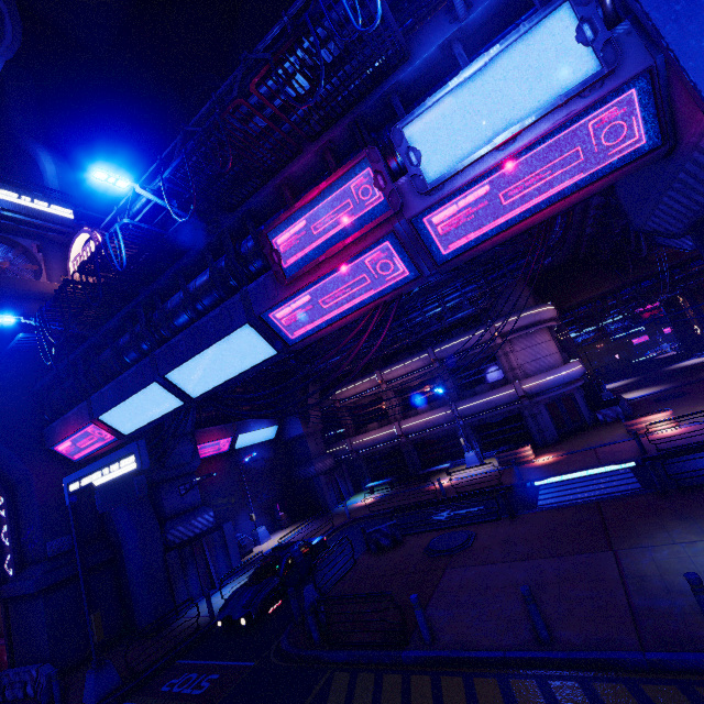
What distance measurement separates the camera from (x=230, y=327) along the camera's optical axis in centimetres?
1070

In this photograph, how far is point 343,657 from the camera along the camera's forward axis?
9312mm

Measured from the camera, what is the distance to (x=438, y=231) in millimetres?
8062

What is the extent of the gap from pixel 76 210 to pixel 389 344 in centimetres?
2402

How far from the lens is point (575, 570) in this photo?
9.40 meters

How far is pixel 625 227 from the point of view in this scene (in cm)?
2167

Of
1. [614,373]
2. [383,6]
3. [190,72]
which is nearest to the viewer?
[383,6]

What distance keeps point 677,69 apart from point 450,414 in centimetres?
2338

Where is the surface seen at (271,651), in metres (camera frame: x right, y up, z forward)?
(-2.54, -9.42, 11.06)

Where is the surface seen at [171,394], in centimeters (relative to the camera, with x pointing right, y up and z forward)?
(-679, -159, 1320)

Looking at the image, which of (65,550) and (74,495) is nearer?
(74,495)

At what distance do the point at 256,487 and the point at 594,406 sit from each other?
94.3 ft

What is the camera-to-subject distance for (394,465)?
3045 cm

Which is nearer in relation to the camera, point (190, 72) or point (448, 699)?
point (448, 699)

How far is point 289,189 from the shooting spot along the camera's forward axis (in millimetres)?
9617

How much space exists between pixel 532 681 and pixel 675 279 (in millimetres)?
36863

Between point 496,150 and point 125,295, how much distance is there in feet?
43.3

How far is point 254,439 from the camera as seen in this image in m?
28.8

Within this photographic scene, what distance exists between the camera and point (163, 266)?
465 inches

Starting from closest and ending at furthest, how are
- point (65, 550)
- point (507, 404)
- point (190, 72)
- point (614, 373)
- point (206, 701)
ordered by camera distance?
point (206, 701), point (65, 550), point (507, 404), point (190, 72), point (614, 373)

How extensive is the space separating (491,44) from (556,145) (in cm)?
266

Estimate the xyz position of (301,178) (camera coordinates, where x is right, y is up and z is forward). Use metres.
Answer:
(-1.40, 4.86, 9.87)

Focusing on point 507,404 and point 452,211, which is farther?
point 507,404
